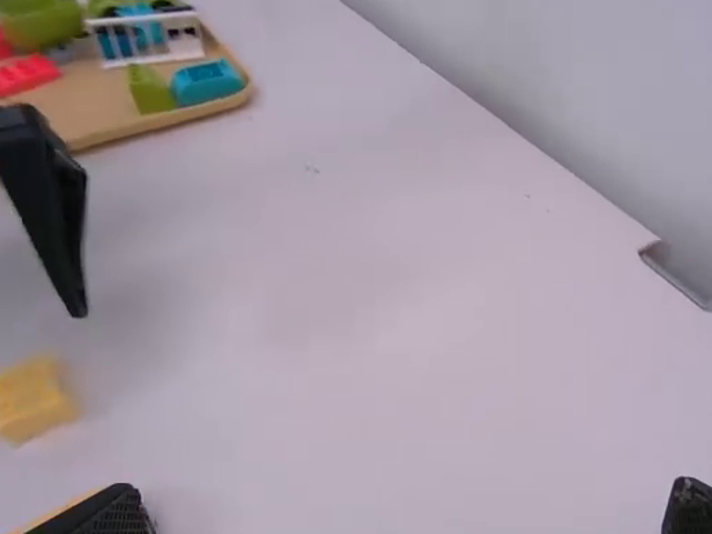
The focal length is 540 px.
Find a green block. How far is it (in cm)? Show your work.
Pixel: (151, 91)
Endpoints: (140, 65), (158, 111)
Size in the image = √((158 - 140)² + (111 - 65)²) = 49 px
Physical size ≈ 4.0 cm
Distance = focal length · physical size / size in the image = 540 · 4.0 / 49 = 44.1 cm
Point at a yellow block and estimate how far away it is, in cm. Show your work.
Pixel: (28, 399)
Endpoints: (13, 368), (41, 432)
Size in the image = √((41 - 13)² + (432 - 368)²) = 70 px
Physical size ≈ 3.8 cm
Distance = focal length · physical size / size in the image = 540 · 3.8 / 70 = 29.3 cm
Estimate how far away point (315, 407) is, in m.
0.299
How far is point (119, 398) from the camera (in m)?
0.299
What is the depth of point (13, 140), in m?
0.209
